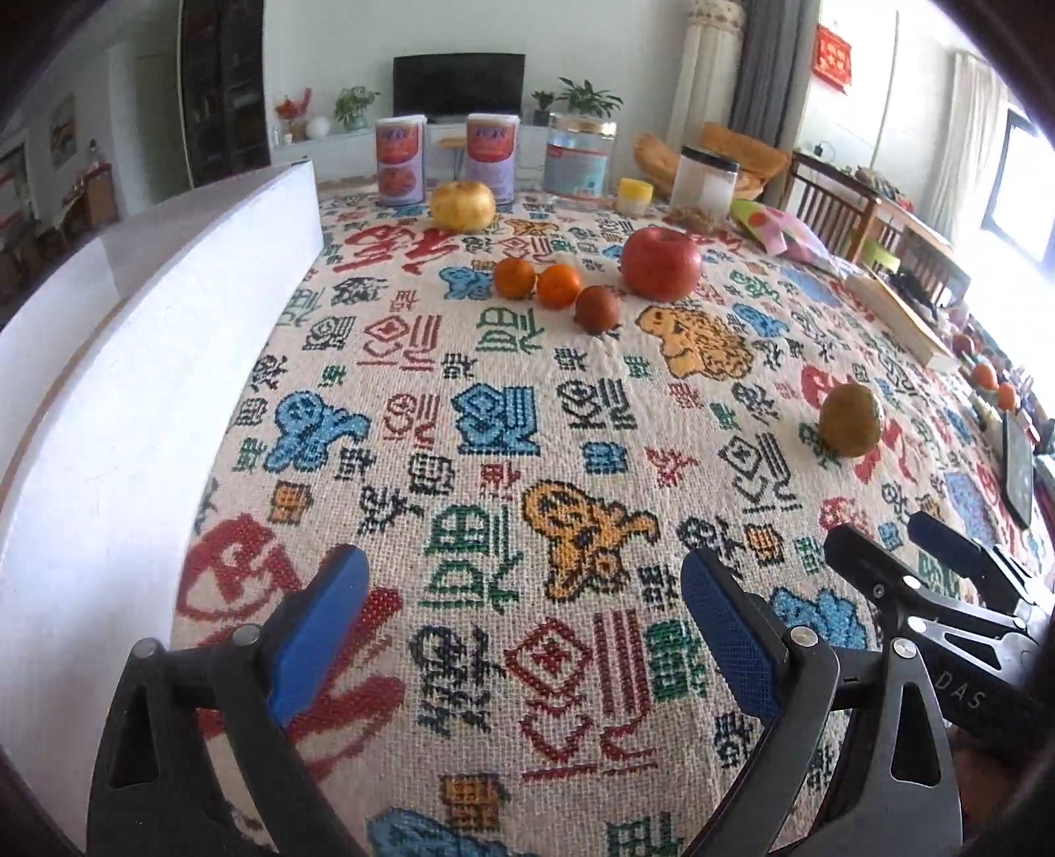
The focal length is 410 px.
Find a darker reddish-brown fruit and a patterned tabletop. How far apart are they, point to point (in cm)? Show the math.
Darker reddish-brown fruit: pixel (597, 308), depth ≈ 25.0 cm
Patterned tabletop: pixel (461, 409), depth ≈ 21.0 cm
Difference across the image ≈ 10.5 cm
Depth difference = 25.0 - 21.0 = 4.0 cm
Total distance = √(difference across the image² + depth difference²) = √(10.5² + 4.0²) = 11.2 cm
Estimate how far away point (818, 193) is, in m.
1.451
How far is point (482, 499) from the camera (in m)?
0.175
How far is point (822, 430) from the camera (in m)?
0.209
